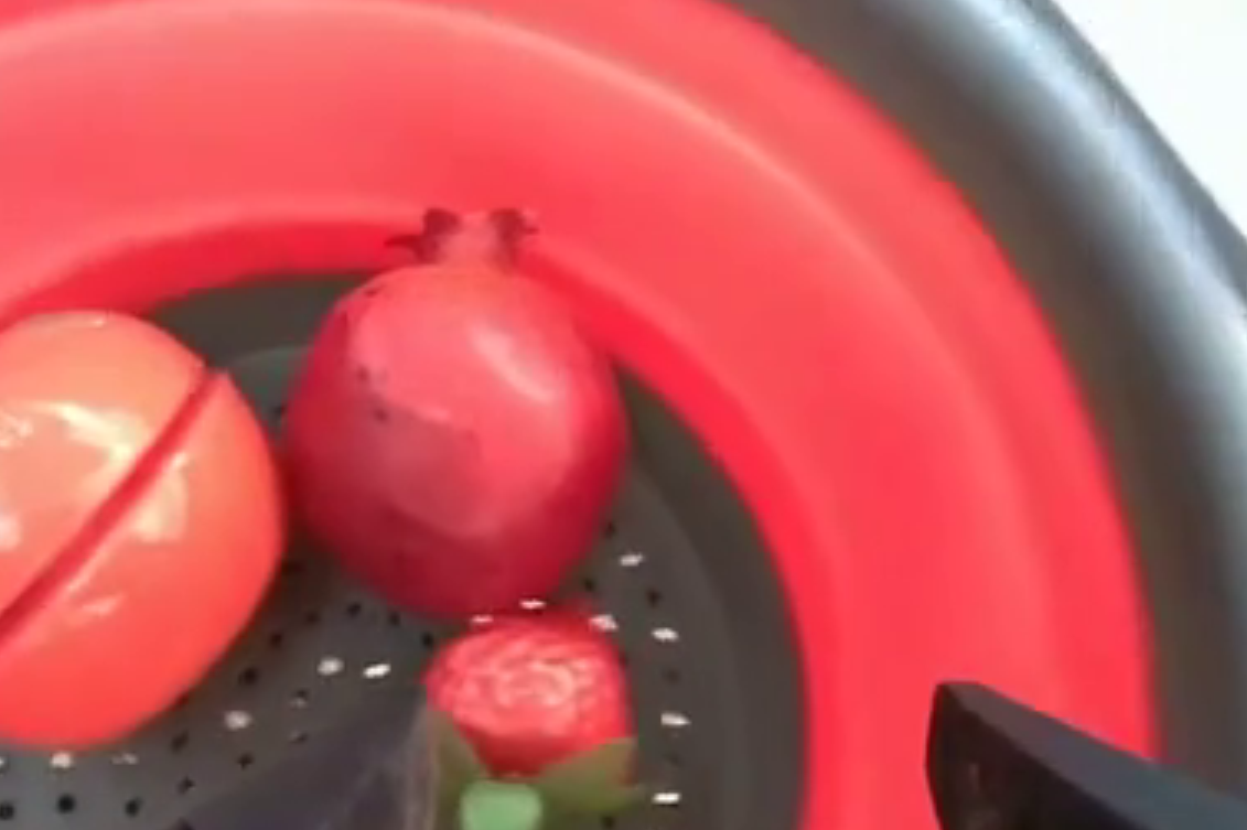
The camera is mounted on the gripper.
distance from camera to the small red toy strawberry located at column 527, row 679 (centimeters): 14
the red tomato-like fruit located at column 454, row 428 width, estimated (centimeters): 5
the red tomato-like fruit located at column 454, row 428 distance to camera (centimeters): 13
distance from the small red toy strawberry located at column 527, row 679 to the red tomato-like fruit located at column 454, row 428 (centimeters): 4
